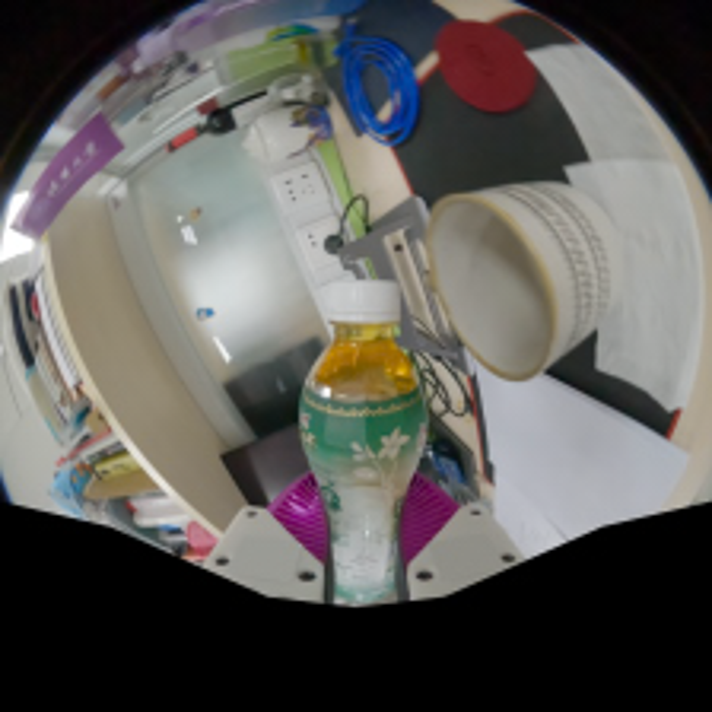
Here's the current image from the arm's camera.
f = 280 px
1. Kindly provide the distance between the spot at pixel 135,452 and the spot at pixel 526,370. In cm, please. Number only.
44.3
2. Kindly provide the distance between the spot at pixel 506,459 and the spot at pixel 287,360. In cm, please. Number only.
43.8
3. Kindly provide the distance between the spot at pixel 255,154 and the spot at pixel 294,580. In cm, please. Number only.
47.9
